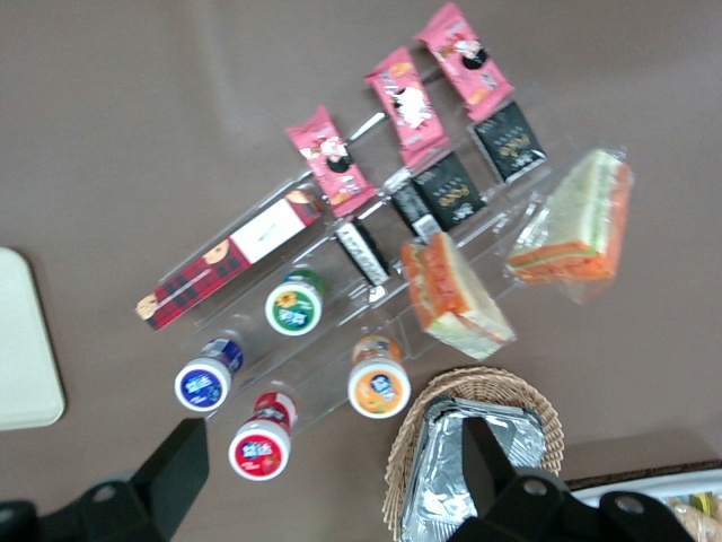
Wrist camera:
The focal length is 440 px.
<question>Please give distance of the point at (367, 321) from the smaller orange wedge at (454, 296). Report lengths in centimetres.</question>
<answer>I get 25.8 centimetres.</answer>
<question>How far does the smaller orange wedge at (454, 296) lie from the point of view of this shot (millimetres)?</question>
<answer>360 millimetres, roughly.</answer>
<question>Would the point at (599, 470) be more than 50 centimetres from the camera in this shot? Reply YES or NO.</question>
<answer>YES</answer>
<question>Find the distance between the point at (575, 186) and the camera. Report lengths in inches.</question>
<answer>Maybe 15.9 inches.</answer>
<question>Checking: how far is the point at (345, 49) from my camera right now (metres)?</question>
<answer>It's about 0.550 metres away.</answer>
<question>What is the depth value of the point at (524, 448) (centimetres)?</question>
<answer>That's 57.1 centimetres.</answer>
